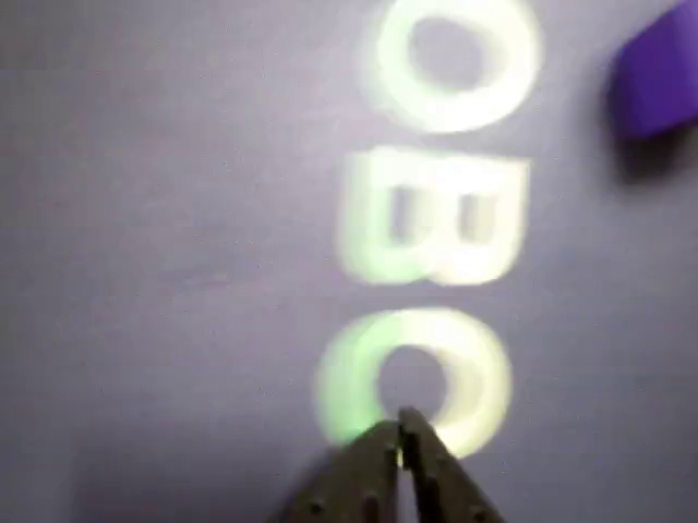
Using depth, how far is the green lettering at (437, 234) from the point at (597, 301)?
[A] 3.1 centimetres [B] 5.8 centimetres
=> [B]
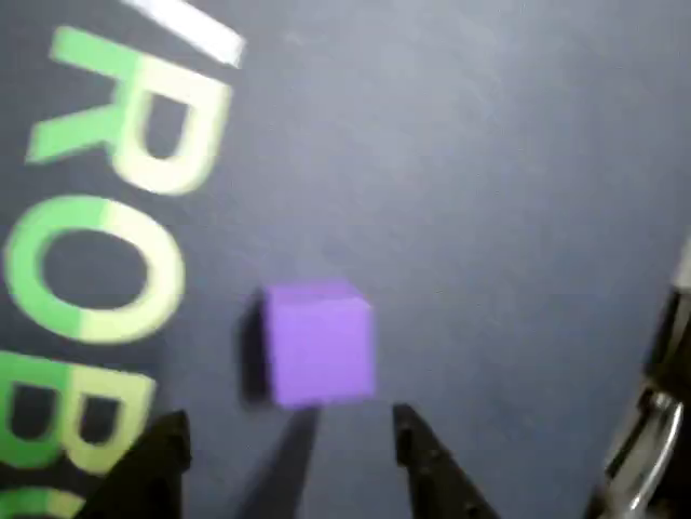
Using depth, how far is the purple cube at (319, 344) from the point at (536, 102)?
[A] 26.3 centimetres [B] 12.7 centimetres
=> [B]
